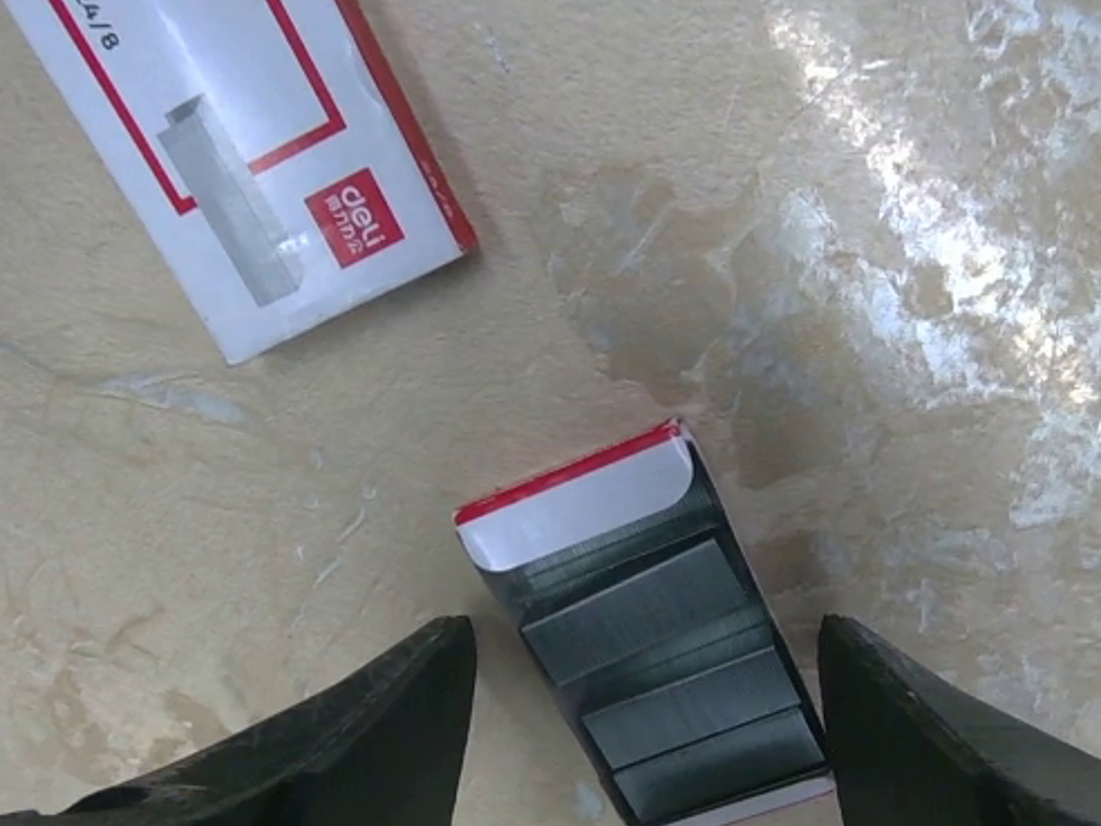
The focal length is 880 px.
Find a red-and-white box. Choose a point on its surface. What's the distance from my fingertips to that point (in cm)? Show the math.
Where the fingertips would meet: pixel (644, 636), depth ≈ 14.9 cm
Red-and-white box: pixel (269, 153), depth ≈ 11.4 cm
Ahead = object depth − fingertip depth = 11.4 − 14.9 = -3.5 cm
Right of the fingertips ≈ -4.9 cm
Down from the fingertips ≈ -6.7 cm
Total distance = √(ahead² + right² + down²) = √((-3.5)² + (-4.9)² + (-6.7)²) = 9.0 cm
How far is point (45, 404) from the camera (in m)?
0.14
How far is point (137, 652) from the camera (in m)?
0.16
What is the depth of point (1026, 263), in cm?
12.7
